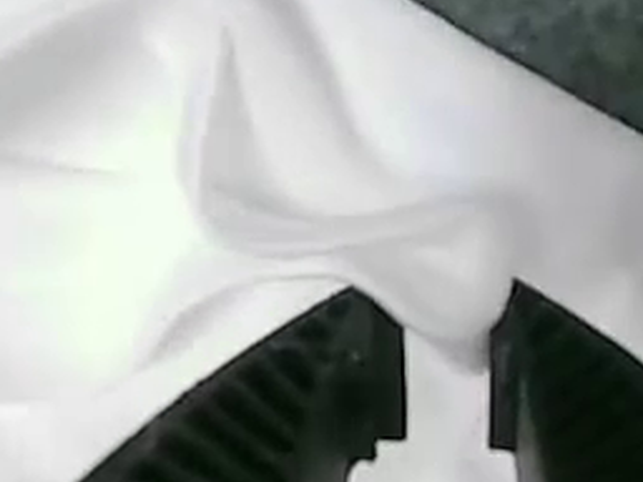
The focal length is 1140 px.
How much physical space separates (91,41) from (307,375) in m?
0.044

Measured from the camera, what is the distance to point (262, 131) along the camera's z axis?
132 mm

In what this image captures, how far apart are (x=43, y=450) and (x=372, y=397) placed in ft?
0.223

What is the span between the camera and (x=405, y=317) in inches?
5.59

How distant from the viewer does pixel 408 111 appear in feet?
0.422

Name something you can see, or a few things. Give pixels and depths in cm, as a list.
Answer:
- white shirt (69, 179): 14.4 cm

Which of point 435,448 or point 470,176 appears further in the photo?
point 435,448

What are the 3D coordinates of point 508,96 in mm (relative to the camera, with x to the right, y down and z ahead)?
(21, -16, 126)

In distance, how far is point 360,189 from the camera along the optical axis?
13.6 cm

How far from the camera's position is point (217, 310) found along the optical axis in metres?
0.152

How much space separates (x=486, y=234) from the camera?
5.33 inches

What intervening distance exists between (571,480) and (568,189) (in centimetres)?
4.3

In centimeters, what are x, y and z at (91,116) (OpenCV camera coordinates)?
(-2.6, -1.5, 13.7)

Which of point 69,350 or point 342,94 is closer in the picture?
point 342,94

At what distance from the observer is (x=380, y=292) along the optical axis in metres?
0.141

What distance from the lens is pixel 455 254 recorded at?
13.7 centimetres

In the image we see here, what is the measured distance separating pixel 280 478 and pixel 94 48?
5.4 centimetres
